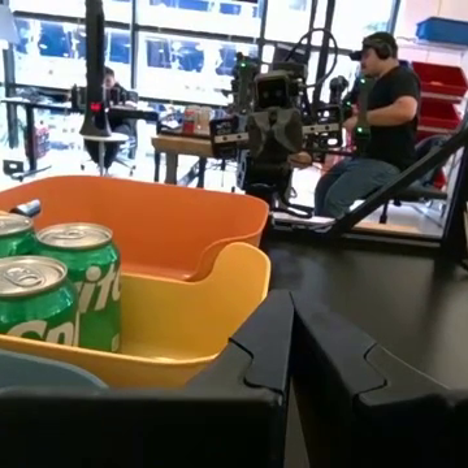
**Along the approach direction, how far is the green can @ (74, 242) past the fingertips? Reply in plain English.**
Around 7.7 inches to go.

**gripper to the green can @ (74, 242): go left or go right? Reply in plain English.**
The answer is left.

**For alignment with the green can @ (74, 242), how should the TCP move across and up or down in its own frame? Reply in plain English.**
You'd move 5.6 inches left and 2.2 inches down.

